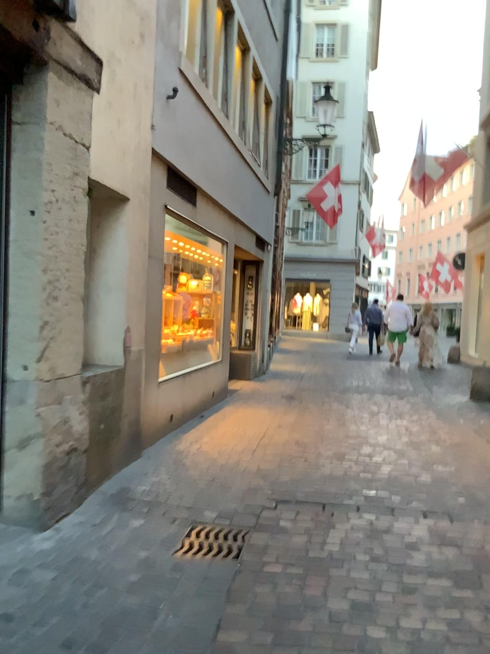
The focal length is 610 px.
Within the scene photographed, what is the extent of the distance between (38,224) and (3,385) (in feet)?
3.05

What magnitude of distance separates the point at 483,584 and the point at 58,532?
2.26 metres

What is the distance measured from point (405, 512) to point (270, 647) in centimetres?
198

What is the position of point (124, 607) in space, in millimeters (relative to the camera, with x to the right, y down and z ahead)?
(-524, 1214, 2655)

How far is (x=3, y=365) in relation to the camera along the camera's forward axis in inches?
137

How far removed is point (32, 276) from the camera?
3.38 meters

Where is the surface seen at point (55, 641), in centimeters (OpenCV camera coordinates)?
(-73, 120, 234)

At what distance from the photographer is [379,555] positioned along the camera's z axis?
11.1 ft

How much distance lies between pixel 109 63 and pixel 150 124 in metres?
0.66

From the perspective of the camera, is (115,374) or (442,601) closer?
(442,601)

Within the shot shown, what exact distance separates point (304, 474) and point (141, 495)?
1424 millimetres

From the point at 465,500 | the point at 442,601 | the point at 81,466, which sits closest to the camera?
the point at 442,601

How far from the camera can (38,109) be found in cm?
333

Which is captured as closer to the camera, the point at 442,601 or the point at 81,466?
the point at 442,601

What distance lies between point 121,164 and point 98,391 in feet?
5.38

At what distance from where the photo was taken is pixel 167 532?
3.59 m

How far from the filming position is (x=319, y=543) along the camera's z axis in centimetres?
352

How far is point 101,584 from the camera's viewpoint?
9.33 ft

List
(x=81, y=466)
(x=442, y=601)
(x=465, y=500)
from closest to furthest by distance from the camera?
(x=442, y=601), (x=81, y=466), (x=465, y=500)

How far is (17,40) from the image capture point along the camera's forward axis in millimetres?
3036

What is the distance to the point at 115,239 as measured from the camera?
4618 mm

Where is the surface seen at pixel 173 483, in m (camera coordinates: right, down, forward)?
(-0.53, 1.16, 4.54)
